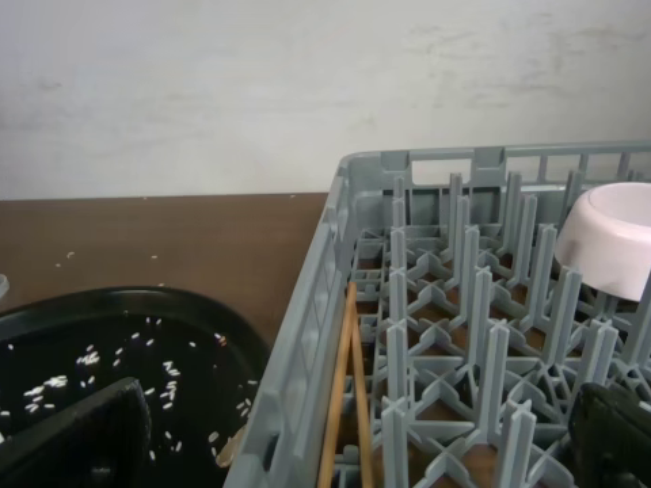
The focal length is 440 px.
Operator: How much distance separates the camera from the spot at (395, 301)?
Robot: 34.4 cm.
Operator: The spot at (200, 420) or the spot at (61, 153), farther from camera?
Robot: The spot at (61, 153).
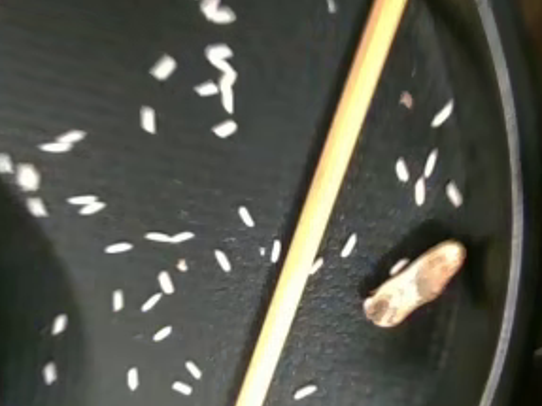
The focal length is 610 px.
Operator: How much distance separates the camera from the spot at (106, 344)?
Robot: 19.1 cm.
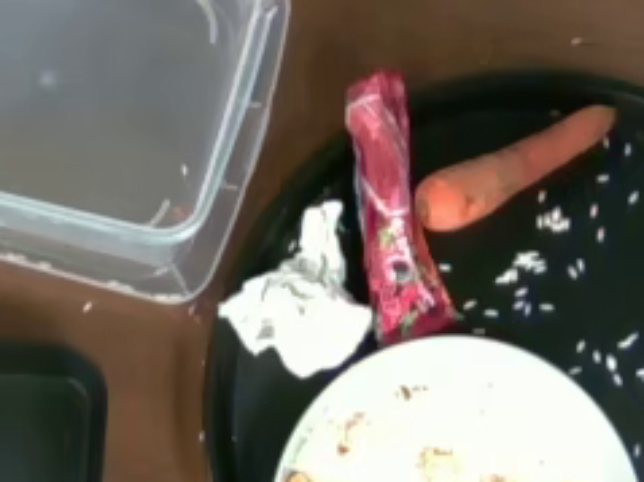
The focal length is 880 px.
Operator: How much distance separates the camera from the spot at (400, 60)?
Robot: 49.8 cm.
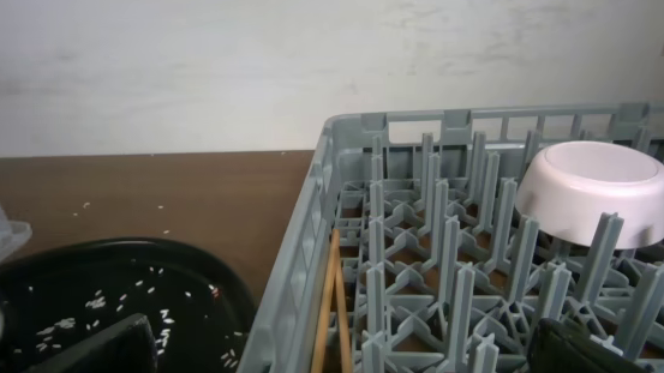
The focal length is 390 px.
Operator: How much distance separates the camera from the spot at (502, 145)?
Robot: 46.5 cm.
